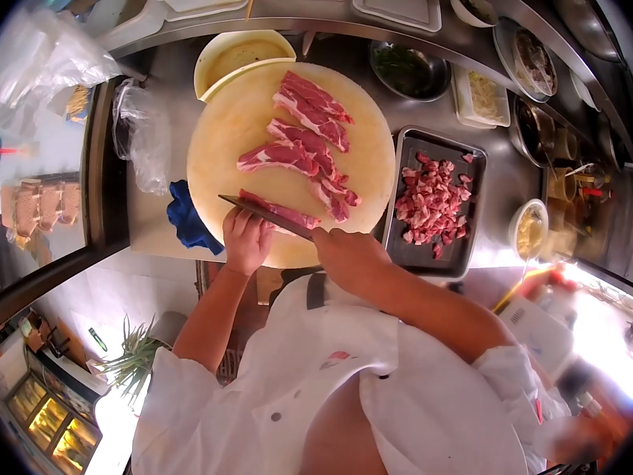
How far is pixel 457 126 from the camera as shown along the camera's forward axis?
552 mm

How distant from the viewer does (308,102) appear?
45.4 cm

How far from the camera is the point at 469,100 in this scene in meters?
0.465

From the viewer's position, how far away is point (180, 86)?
50.9 centimetres

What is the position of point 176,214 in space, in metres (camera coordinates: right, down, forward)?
(-0.355, -0.054, 0.540)

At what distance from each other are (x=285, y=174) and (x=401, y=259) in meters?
0.395

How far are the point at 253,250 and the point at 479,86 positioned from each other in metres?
0.775

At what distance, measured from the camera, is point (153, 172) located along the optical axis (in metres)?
0.475

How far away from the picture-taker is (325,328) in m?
0.318

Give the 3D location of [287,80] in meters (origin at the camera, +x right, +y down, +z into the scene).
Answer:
(-0.063, -0.332, 0.434)

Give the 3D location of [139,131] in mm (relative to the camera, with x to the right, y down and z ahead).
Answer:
(-479, -276, 476)

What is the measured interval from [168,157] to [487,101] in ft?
3.024

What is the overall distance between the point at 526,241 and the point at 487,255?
160 mm

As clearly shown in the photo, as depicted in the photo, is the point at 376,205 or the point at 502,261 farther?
the point at 502,261

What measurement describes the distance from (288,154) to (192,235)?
1.026ft

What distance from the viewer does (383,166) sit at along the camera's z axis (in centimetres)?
50.9

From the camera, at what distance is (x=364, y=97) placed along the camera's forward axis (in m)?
0.463

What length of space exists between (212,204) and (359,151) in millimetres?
345

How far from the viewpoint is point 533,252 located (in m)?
0.608

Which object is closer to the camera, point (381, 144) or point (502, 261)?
point (381, 144)
